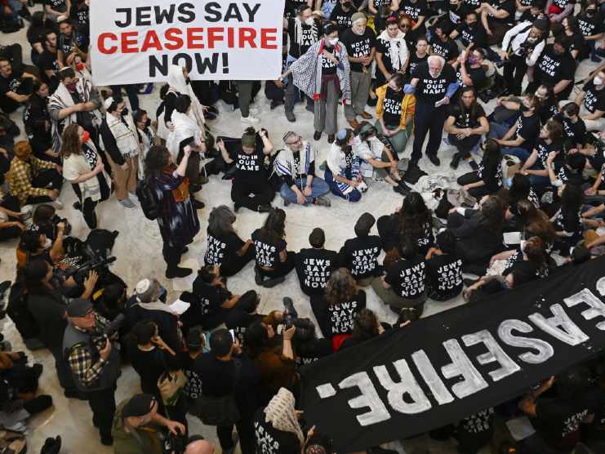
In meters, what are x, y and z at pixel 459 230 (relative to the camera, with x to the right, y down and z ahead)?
(1.72, 0.04, 8.92)

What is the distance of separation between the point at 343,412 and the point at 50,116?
5.63m

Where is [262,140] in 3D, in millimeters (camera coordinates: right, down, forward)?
(-476, -1041, 9699)

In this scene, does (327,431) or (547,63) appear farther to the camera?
(547,63)

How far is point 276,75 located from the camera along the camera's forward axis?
11.1 m

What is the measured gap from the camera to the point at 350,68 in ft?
37.6

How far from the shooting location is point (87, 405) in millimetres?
7989

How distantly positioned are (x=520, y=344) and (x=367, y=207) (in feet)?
12.2

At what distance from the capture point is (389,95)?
10524mm

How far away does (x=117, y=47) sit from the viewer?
10.7 m

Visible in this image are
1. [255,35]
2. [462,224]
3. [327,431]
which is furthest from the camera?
[255,35]

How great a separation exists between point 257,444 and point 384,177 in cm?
496

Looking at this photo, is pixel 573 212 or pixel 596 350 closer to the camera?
pixel 596 350

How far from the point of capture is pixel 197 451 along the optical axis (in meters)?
5.62

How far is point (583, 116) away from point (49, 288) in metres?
7.31

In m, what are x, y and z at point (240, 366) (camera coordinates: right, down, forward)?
(-0.49, 1.10, 6.53)

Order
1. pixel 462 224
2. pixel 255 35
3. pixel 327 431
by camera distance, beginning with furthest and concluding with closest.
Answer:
pixel 255 35
pixel 462 224
pixel 327 431

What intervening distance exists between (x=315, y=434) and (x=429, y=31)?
312 inches

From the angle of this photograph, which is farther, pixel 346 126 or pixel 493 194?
pixel 346 126

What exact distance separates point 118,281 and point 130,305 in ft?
2.41

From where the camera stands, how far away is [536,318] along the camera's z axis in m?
7.18

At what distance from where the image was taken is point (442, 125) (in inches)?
419

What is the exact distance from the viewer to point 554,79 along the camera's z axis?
440 inches
